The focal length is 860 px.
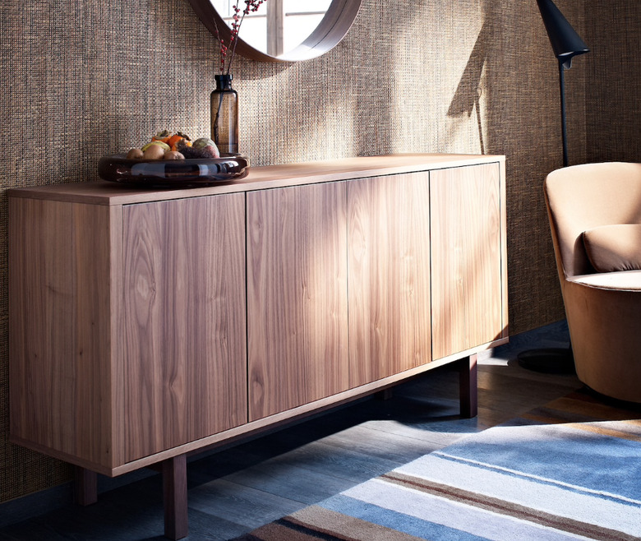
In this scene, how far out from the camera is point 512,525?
6.75ft

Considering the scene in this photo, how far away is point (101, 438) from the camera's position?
1.84 meters

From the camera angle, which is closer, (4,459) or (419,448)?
(4,459)

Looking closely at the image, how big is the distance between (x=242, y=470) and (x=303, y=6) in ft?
5.04

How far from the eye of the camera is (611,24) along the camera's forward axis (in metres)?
4.11

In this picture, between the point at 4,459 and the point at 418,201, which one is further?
the point at 418,201

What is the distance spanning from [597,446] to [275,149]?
1.33m

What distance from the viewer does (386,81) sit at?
3.05m

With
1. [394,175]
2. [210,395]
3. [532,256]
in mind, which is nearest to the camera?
[210,395]

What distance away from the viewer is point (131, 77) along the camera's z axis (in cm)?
224

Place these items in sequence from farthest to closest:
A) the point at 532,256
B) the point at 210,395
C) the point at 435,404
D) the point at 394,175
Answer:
the point at 532,256, the point at 435,404, the point at 394,175, the point at 210,395

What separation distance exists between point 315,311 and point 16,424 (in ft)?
2.55

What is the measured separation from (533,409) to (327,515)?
1113mm

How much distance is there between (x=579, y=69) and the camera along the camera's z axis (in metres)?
4.18

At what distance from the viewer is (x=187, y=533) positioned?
2049 mm

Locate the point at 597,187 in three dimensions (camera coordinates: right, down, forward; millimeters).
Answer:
(1069, -318, 3314)

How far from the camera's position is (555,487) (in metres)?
2.28

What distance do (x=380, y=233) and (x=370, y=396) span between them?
3.02 feet

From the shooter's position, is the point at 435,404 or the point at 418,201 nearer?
the point at 418,201

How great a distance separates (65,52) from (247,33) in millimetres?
610

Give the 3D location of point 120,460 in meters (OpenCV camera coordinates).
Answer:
(-0.42, 0.40, 1.83)

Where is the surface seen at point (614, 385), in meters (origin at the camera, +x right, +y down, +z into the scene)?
(1.00, 0.39, 2.93)

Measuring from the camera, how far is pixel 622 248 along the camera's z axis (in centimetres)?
314
